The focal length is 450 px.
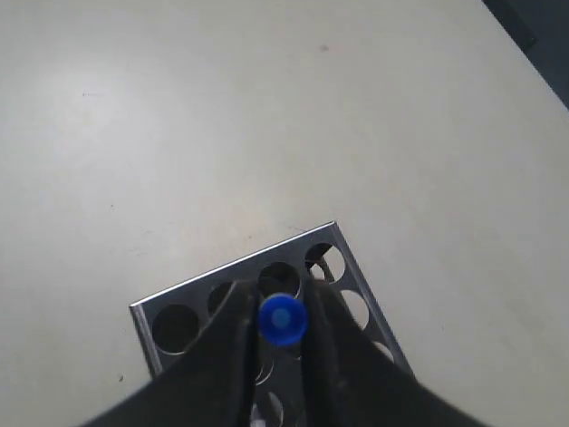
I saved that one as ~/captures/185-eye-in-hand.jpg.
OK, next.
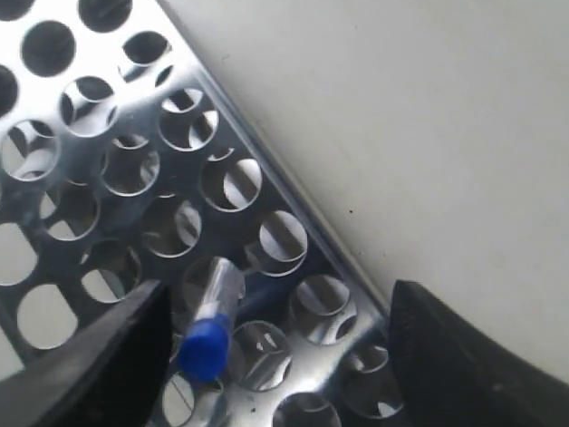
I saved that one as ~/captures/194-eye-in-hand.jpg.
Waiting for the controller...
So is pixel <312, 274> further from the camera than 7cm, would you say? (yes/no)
yes
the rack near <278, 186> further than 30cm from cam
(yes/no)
no
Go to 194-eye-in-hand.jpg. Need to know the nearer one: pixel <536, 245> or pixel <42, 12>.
pixel <42, 12>
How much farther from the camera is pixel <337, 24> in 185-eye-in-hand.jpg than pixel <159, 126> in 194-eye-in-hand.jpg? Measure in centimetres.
26.6
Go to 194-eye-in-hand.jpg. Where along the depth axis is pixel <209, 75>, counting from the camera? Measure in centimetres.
15.3
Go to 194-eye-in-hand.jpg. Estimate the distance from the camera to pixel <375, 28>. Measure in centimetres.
23.4
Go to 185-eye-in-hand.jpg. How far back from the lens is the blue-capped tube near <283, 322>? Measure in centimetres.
11.3
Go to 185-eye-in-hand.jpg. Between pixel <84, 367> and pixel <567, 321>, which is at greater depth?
pixel <567, 321>
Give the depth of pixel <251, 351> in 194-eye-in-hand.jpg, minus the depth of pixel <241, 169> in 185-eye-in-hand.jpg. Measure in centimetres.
-19.1
